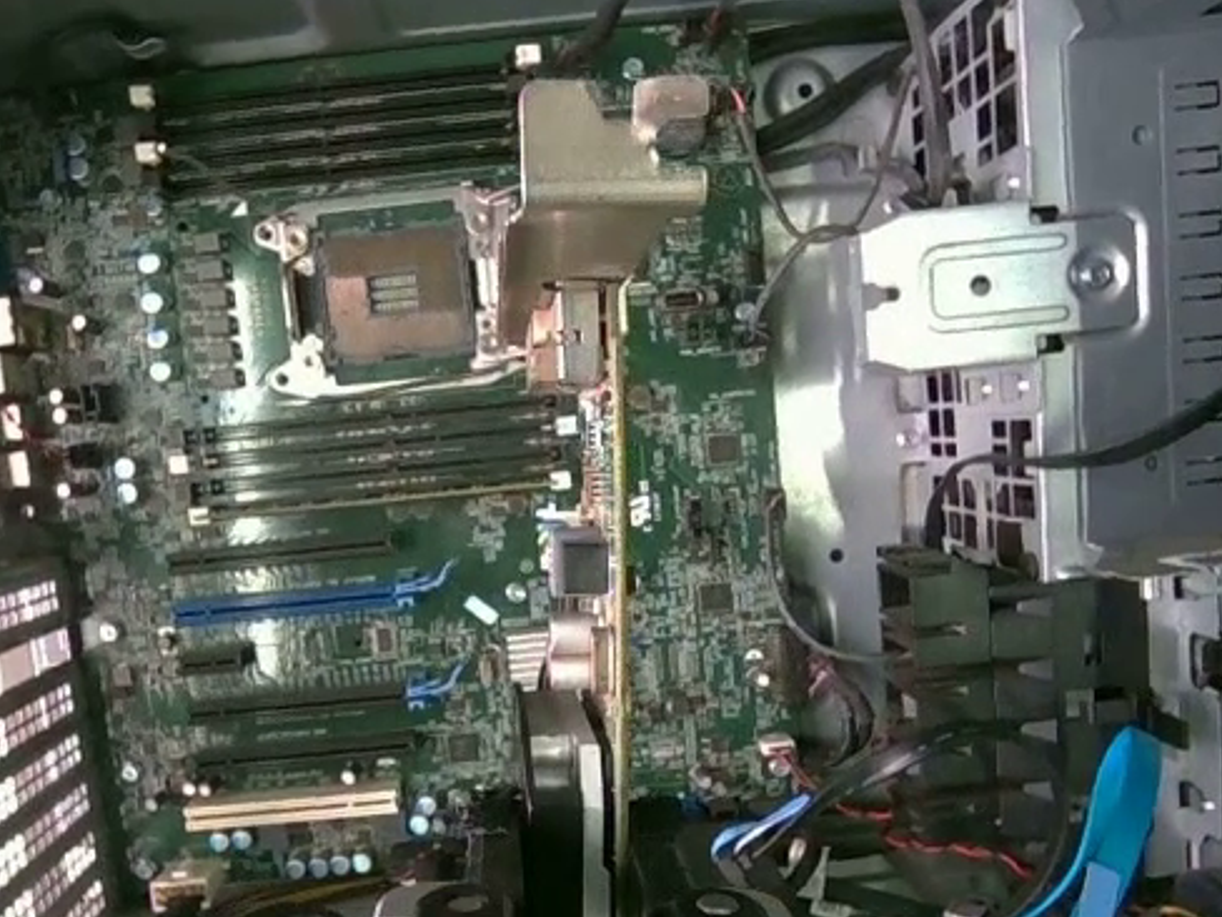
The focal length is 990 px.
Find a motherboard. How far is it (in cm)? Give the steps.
Location: (356, 514)
Edge pixels: (12, 500), (771, 421)
Apparent size = sqrt((771 - 12)^2 + (500 - 421)^2) = 763 px
True size: about 29.8 cm
Distance from the camera = focal length * true size / apparent size = 990 * 29.8 / 763 = 38.7 cm
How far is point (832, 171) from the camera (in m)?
0.39
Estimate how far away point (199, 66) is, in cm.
37.2
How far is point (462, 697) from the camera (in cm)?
39.8
